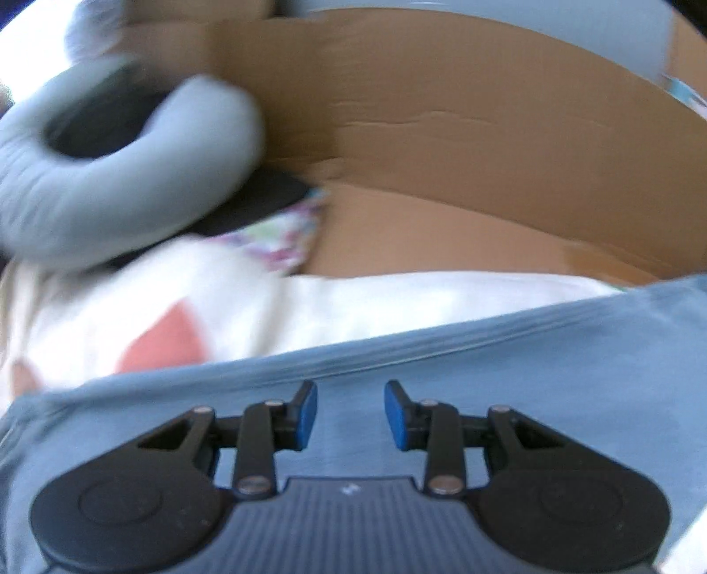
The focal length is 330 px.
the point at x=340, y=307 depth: 0.23 metres
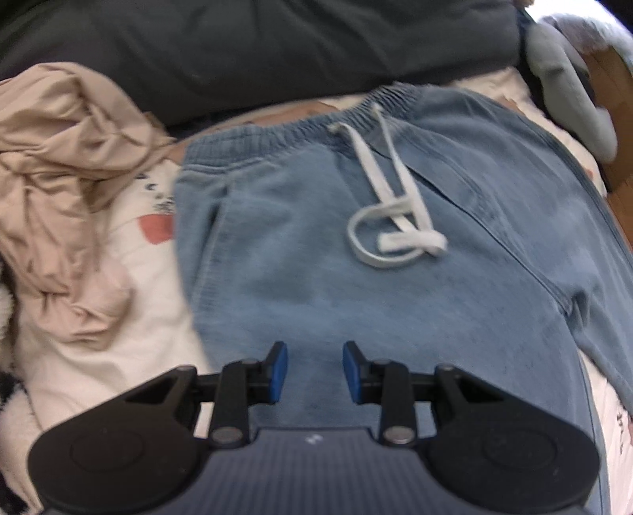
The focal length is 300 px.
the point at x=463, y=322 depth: 0.19 metres
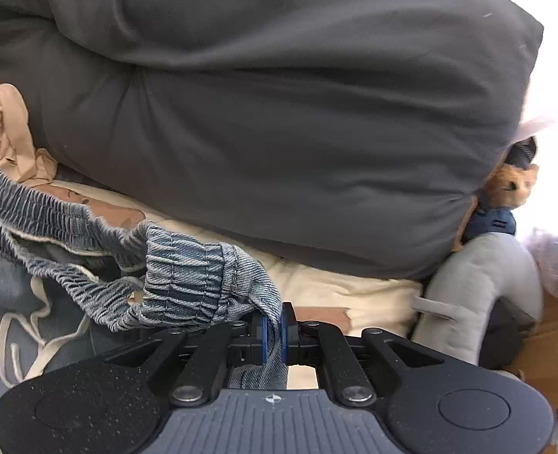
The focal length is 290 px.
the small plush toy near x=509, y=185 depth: 0.31 metres
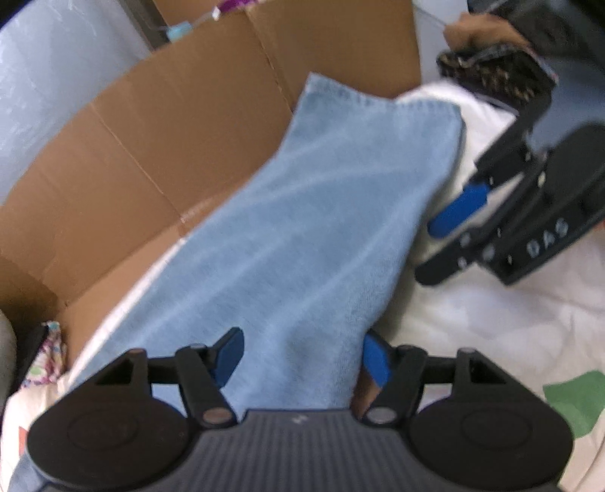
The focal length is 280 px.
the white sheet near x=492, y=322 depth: 0.15 metres
